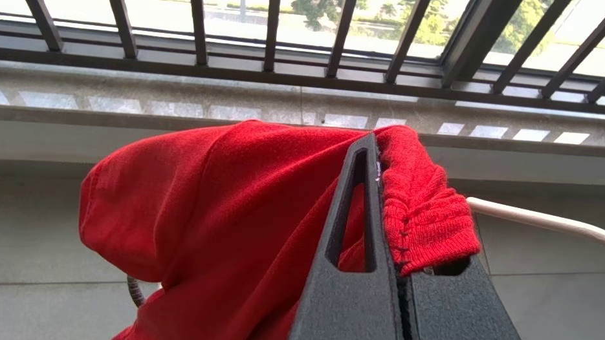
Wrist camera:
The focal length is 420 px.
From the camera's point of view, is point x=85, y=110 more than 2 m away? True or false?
False
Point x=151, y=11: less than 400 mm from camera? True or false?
False
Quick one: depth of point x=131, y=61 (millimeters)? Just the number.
821
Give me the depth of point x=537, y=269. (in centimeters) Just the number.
106.5
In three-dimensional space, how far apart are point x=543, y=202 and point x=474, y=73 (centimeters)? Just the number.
52.4
